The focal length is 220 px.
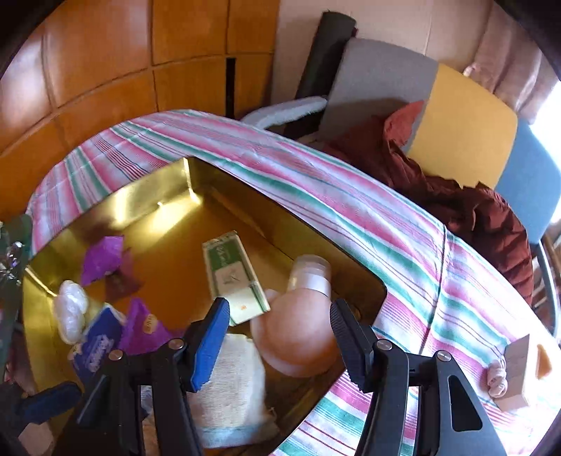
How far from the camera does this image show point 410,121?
531 mm

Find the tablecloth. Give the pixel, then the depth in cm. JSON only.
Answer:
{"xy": [403, 246], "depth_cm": 23.3}

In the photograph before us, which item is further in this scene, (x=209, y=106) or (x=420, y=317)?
(x=209, y=106)

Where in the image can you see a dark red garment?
(473,207)

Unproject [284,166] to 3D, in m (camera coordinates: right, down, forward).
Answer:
(0.009, -0.120, 0.314)

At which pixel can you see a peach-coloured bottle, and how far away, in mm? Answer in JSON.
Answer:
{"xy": [298, 333], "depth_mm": 132}

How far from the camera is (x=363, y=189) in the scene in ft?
0.981

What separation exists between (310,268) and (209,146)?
314 mm

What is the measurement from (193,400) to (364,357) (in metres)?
0.093

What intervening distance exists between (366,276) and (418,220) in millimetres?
193

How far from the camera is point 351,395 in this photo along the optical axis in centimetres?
13.4

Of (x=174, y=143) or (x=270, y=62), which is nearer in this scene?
(x=174, y=143)

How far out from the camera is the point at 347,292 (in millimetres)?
175

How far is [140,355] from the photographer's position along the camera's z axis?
6.6 centimetres

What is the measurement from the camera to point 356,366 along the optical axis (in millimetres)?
71

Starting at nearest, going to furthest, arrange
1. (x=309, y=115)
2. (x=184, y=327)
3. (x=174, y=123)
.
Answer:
(x=184, y=327)
(x=174, y=123)
(x=309, y=115)

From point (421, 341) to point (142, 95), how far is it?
3.234 ft

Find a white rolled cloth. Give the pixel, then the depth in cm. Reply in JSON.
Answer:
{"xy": [228, 386], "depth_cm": 9.8}

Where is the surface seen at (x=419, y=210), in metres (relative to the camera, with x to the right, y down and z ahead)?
(0.226, -0.055, 0.290)

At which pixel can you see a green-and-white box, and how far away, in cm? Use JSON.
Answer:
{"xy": [233, 277], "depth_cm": 13.9}

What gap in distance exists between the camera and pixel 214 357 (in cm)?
8.3

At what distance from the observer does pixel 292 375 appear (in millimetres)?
125

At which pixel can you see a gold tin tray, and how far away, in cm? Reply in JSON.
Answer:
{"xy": [116, 203], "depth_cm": 19.8}
